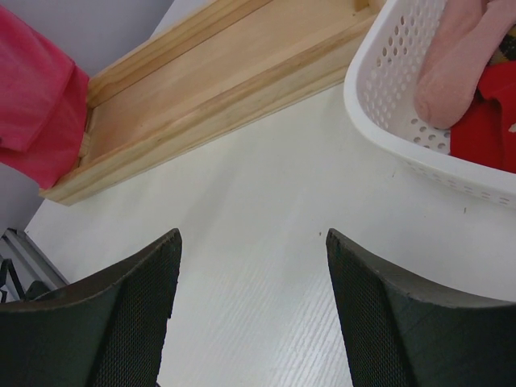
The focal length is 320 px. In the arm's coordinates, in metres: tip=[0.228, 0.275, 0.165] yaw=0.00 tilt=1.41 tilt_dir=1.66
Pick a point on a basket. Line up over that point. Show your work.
Basket: pixel (385, 64)
Spot straight below the gripper: (342, 297)
Error right in the picture: about 0.082 m
Error up in the picture: about 0.175 m
Picture right, in the arm's axes = (cos(yaw), sin(yaw)) = (cos(0.00), sin(0.00)) = (1.000, 0.000)
Picture up, in the arm's axes = (-sin(yaw), cos(yaw)) = (0.000, 1.000)
Move = error right * picture right + error up * picture up = 0.082 * (1.000, 0.000) + 0.175 * (0.000, 1.000) = (0.082, 0.175) m
Target = tip + move = (0.228, 0.275) + (0.082, 0.175) = (0.310, 0.450) m
Length of the move = sqrt(0.082^2 + 0.175^2) = 0.193 m
Lined up to begin with (within 0.02 m)? 0.193 >= 0.02, so no
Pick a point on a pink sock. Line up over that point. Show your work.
Pink sock: pixel (445, 92)
Spot straight below the gripper: (342, 297)
Error right in the picture: about 0.117 m
Error up in the picture: about 0.134 m
Picture right, in the arm's axes = (cos(yaw), sin(yaw)) = (cos(0.00), sin(0.00)) = (1.000, 0.000)
Picture up, in the arm's axes = (-sin(yaw), cos(yaw)) = (0.000, 1.000)
Move = error right * picture right + error up * picture up = 0.117 * (1.000, 0.000) + 0.134 * (0.000, 1.000) = (0.117, 0.134) m
Target = tip + move = (0.228, 0.275) + (0.117, 0.134) = (0.345, 0.409) m
Length of the move = sqrt(0.117^2 + 0.134^2) = 0.178 m
Lined up to begin with (within 0.02 m)? 0.178 >= 0.02, so no
